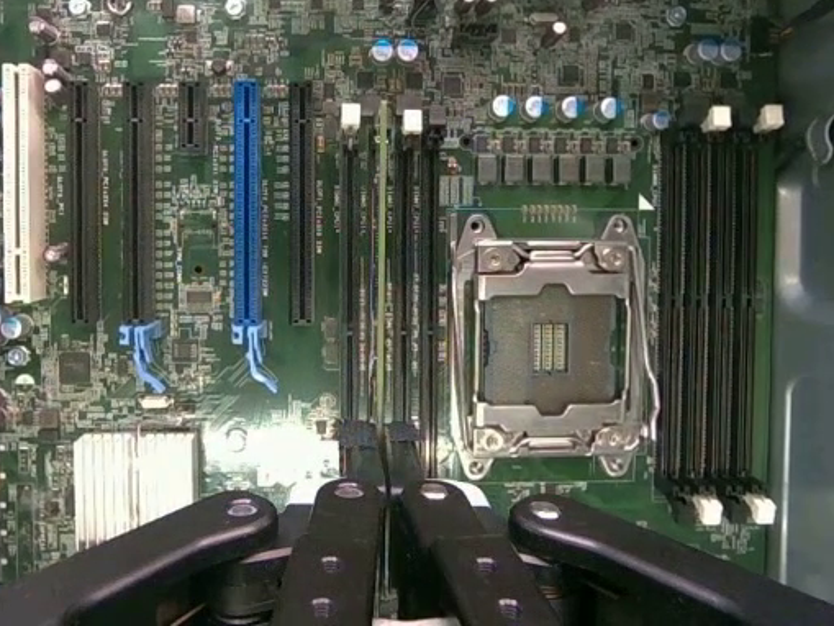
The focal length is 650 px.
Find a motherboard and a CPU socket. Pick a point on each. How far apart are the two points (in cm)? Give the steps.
Motherboard: at (266, 215), depth ≈ 24.9 cm
CPU socket: at (551, 362), depth ≈ 25.1 cm
Difference in the image plane ≈ 12.5 cm
Depth difference = 25.1 − 24.9 = 0.2 cm
Total distance = √(difference in the image plane² + depth difference²) = √(12.5² + 0.2²) = 12.5 cm
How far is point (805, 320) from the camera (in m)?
0.24
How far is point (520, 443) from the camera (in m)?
0.25
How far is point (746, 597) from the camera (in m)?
0.08
